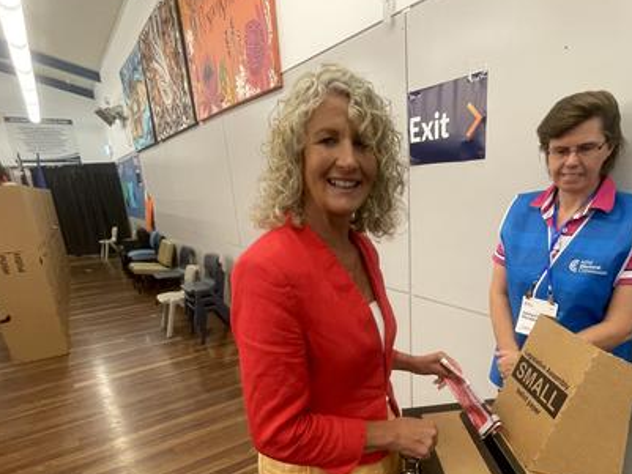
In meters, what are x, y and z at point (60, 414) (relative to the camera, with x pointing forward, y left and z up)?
(2.96, 1.84, -1.32)

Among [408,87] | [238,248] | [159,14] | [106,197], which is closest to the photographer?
[408,87]

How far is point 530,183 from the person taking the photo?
3.53ft

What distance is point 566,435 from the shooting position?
564 millimetres

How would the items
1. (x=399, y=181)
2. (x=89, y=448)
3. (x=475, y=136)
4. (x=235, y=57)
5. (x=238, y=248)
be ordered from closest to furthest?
1. (x=399, y=181)
2. (x=475, y=136)
3. (x=89, y=448)
4. (x=235, y=57)
5. (x=238, y=248)

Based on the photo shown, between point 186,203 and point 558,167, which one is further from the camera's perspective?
point 186,203

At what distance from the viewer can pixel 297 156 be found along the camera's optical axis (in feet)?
2.36

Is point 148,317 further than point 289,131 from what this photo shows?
Yes

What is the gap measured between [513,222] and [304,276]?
760 mm

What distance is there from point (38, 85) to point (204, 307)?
33.4 feet

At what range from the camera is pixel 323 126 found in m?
0.69

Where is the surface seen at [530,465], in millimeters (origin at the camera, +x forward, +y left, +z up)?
(597, -412, -431)

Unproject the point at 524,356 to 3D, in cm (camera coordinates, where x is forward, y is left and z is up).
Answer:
(70, -48, -27)

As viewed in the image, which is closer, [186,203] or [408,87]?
[408,87]

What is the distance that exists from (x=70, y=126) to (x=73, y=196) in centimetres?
228

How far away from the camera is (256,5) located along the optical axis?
8.64 feet

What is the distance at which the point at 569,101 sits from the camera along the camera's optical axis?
0.76m

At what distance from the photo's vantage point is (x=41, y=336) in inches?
158

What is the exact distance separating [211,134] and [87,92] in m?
9.09

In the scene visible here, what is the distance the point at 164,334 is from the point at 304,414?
4042 mm

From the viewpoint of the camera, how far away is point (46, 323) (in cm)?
402

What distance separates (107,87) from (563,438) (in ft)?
35.4

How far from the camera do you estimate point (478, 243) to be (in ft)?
4.34
